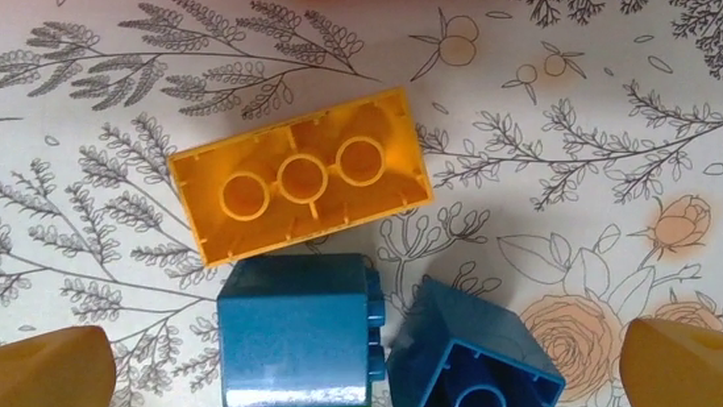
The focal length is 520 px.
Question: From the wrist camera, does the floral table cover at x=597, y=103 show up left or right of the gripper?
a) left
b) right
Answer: b)

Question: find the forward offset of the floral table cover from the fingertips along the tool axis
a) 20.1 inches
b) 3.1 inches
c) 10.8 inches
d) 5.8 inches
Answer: b)

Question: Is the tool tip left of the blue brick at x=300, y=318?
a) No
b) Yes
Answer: a)

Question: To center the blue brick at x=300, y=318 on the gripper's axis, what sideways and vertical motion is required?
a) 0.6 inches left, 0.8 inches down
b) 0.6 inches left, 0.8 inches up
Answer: a)

